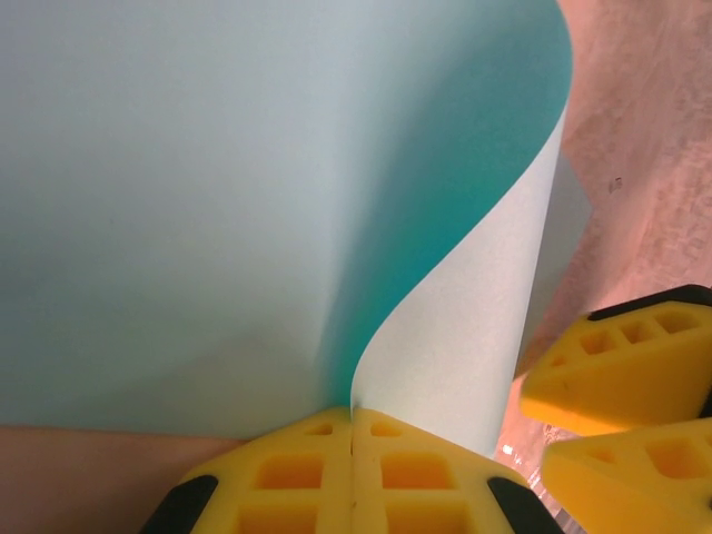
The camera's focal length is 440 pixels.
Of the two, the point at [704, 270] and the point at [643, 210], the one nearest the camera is the point at [643, 210].
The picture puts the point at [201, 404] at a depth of seven centimetres.
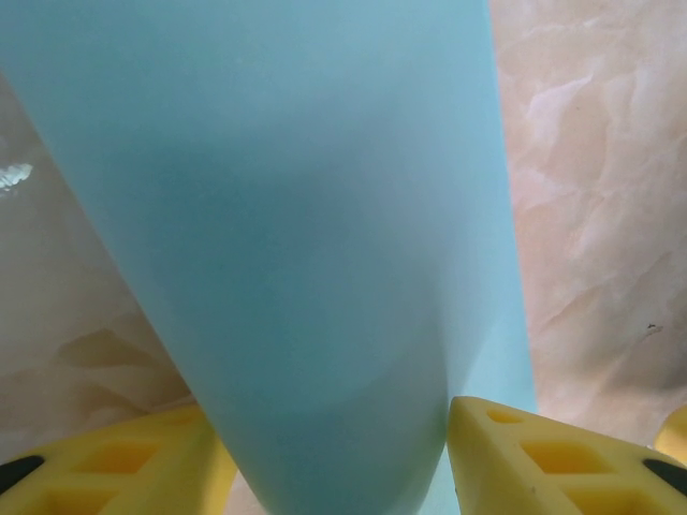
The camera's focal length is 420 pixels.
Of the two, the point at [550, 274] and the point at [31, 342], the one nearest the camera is the point at [31, 342].
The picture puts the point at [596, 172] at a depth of twelve centimetres.
